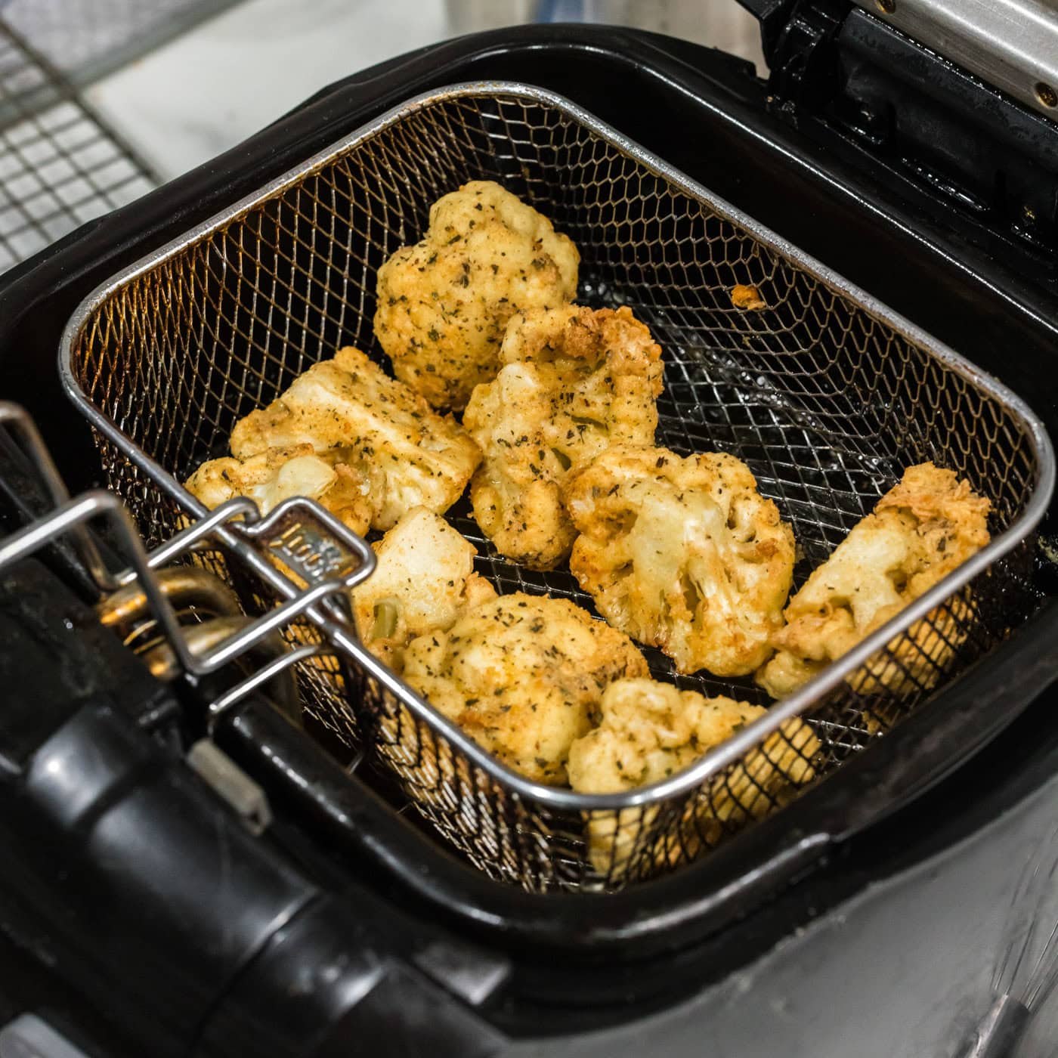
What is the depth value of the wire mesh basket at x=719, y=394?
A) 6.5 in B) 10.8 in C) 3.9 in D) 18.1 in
D
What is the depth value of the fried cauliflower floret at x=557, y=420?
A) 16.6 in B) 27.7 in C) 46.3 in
A
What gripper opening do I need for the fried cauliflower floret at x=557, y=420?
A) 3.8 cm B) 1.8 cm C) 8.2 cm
A
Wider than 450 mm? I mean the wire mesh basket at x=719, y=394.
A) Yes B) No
B
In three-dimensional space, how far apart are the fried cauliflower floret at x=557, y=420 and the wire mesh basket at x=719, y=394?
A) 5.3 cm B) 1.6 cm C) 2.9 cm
A
